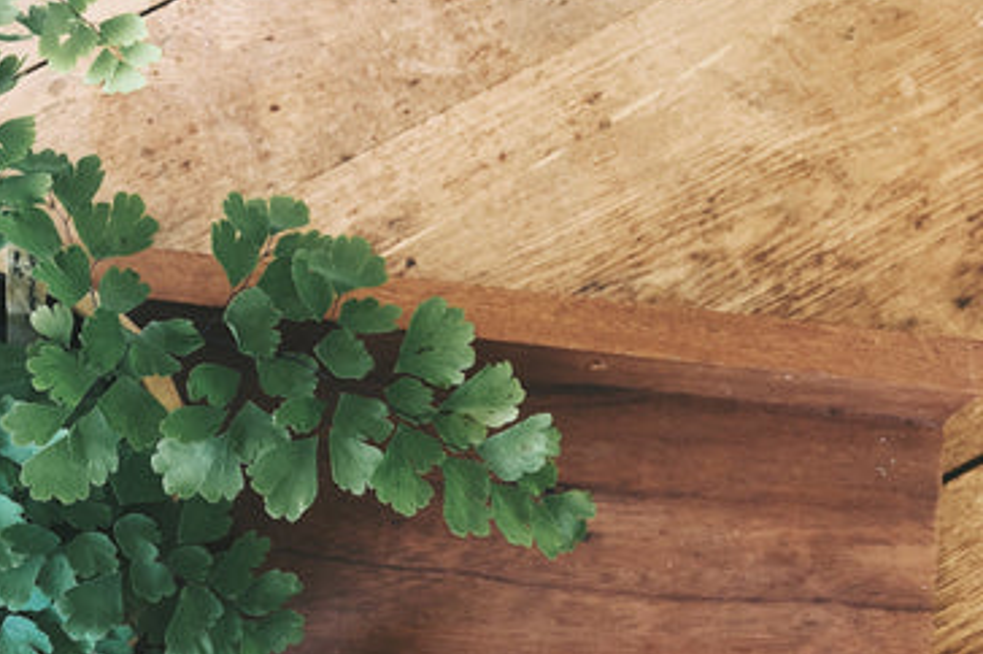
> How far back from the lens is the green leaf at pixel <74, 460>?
Approx. 43.1 cm.
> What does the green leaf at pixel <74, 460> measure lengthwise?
Approx. 2.2 cm.
